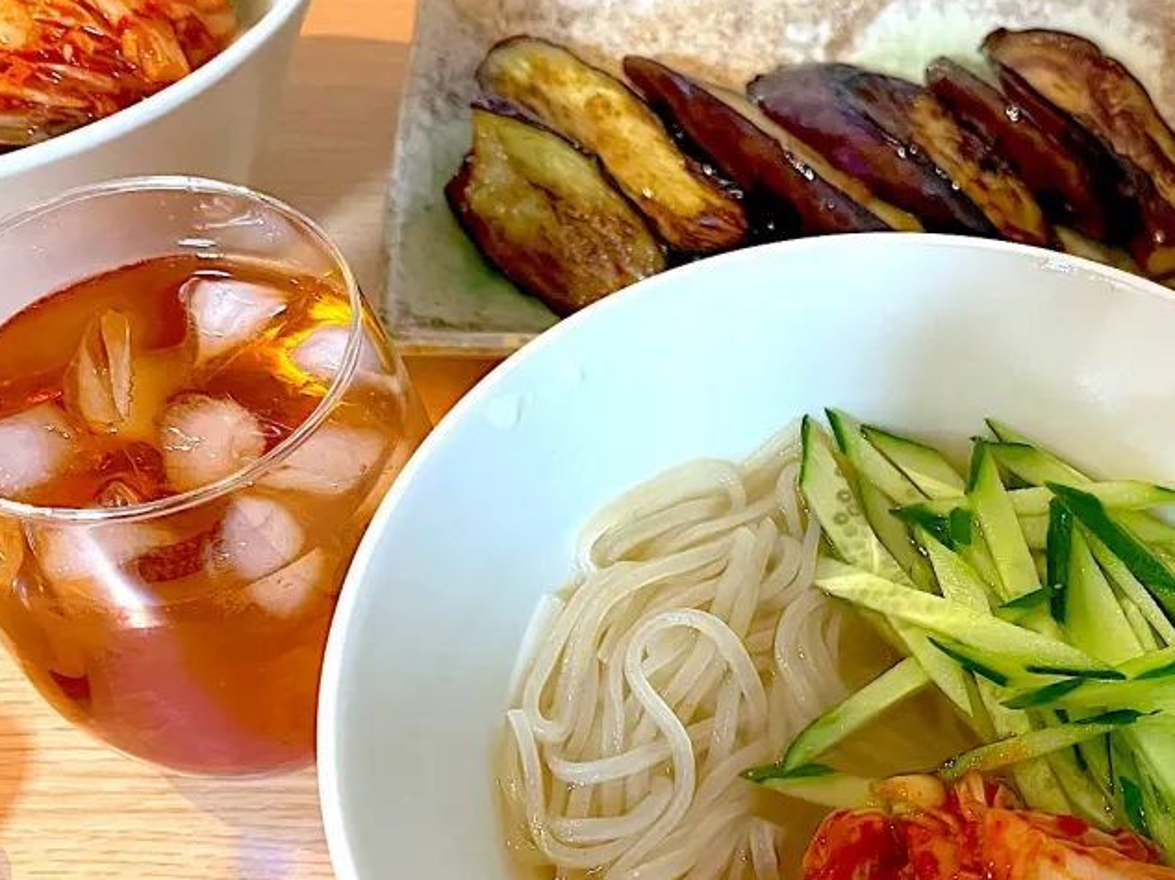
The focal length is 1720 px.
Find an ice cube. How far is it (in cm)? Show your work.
Position in the image: (99, 560)
Edges: (36, 554), (165, 545)
Size in the image = √((165 - 36)² + (554 - 545)²) = 129 px
Actual size ≈ 2.3 cm
Depth = focal length · actual size / size in the image = 1720 · 2.3 / 129 = 30.7 cm
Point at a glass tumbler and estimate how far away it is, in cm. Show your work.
Position in the image: (167, 562)
Edges: (112, 184), (223, 773)
Size in the image = √((223 - 112)² + (773 - 184)²) = 599 px
Actual size ≈ 11.4 cm
Depth = focal length · actual size / size in the image = 1720 · 11.4 / 599 = 32.7 cm
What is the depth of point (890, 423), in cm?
38.4
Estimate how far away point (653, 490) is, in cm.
37.5
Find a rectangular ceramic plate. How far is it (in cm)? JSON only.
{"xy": [803, 32], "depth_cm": 52.4}
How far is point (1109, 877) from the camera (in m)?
0.32
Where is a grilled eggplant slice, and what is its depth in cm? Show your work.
Position in the image: (755, 152)
Edges: (627, 58), (873, 232)
Size in the image = √((873 - 627)² + (232 - 58)²) = 301 px
Actual size ≈ 8.2 cm
Depth = focal length · actual size / size in the image = 1720 · 8.2 / 301 = 46.9 cm
